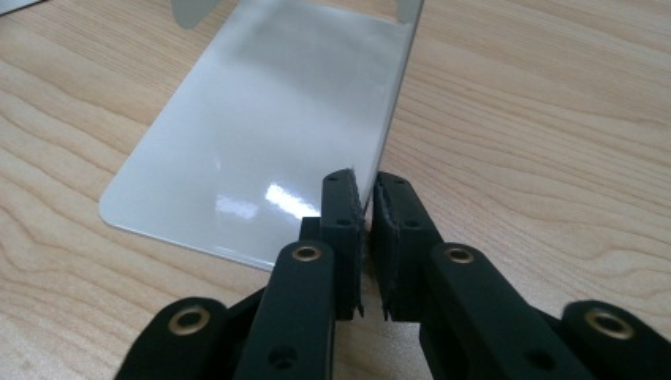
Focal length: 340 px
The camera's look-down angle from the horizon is 59 deg.
